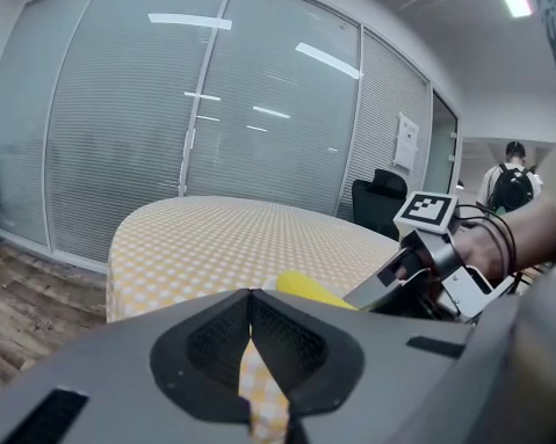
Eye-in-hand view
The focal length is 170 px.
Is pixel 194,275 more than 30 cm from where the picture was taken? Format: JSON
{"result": false}
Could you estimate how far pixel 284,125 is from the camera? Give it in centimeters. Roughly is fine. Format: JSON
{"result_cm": 103}
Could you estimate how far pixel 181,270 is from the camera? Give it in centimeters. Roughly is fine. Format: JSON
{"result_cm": 22}
